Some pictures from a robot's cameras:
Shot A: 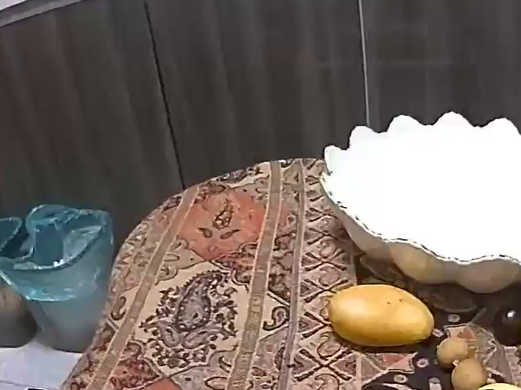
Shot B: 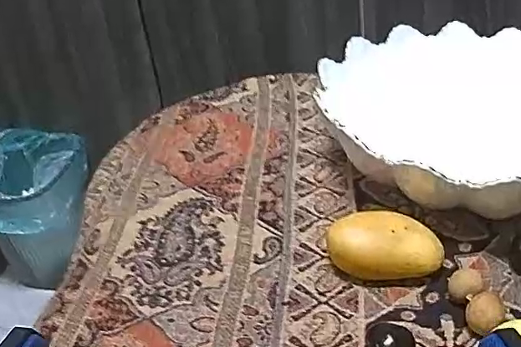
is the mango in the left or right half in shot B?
right
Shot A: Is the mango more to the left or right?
right
